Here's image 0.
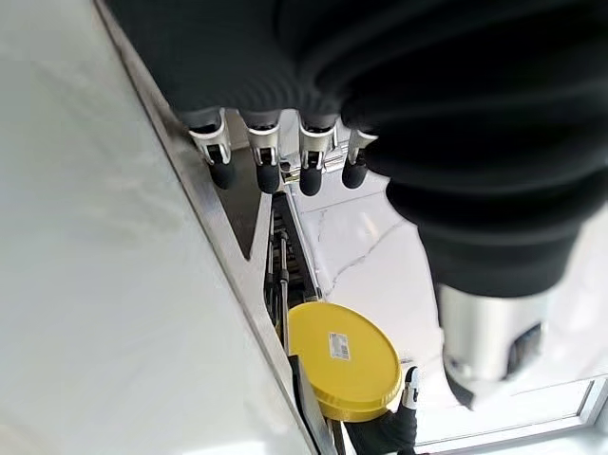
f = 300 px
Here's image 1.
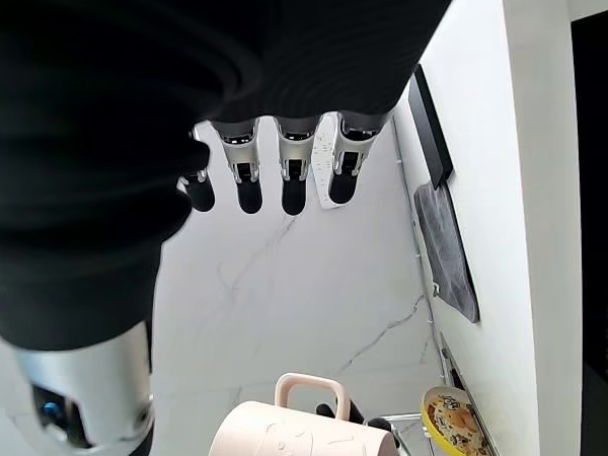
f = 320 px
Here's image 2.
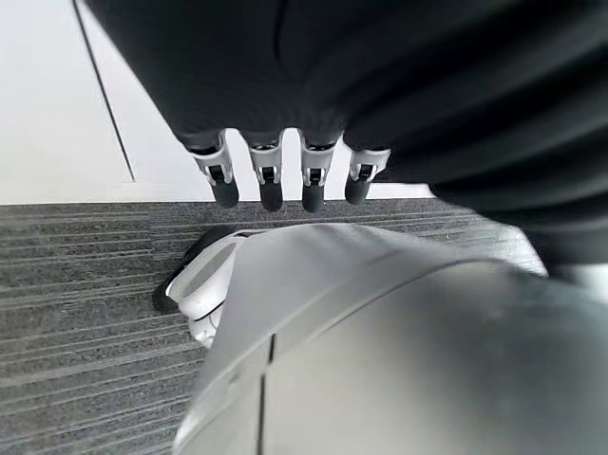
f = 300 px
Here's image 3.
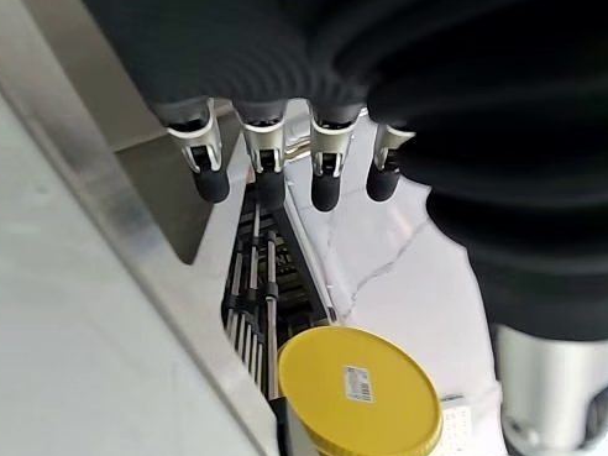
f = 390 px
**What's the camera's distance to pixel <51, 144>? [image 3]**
Its depth is about 8 centimetres.

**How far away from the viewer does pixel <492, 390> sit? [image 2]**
About 7 centimetres.

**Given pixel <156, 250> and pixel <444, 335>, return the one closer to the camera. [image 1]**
Looks like pixel <156, 250>.

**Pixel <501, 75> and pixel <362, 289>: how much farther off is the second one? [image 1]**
Estimated 66 centimetres.

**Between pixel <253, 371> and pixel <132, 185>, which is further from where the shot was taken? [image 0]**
It would be pixel <253, 371>.

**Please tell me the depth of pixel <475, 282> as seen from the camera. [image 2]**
It's about 8 centimetres away.

